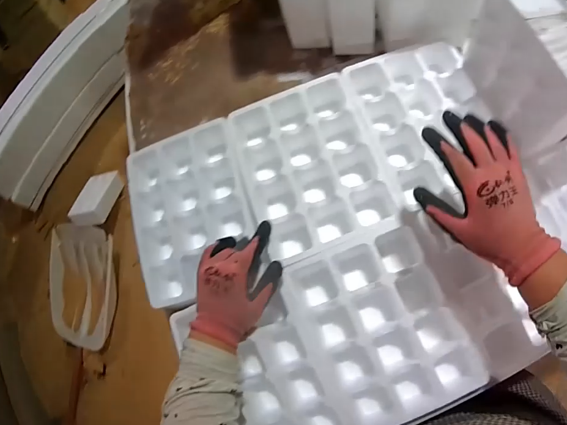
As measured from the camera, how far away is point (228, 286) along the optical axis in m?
0.439

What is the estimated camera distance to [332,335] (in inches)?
20.62

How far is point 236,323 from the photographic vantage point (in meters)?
0.433

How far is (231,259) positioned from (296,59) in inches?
14.99

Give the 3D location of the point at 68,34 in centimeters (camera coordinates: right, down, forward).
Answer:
(-107.2, -73.4, 140.6)

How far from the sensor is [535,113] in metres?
0.377

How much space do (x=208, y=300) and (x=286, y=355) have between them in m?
0.142

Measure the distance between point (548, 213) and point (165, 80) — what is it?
71.2cm

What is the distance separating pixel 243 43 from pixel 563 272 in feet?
2.169

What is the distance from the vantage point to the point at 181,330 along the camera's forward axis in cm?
49.4

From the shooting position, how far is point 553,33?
0.961 ft

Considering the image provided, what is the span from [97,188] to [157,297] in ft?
3.793

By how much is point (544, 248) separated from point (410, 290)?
0.244 meters

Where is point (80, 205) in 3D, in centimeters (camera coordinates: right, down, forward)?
(-86.0, -0.3, 140.7)

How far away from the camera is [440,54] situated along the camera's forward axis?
0.510 m

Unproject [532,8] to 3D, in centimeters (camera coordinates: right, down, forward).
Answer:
(26.4, -23.0, 30.5)

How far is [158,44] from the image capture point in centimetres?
73.1

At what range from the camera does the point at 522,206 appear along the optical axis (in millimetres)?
295
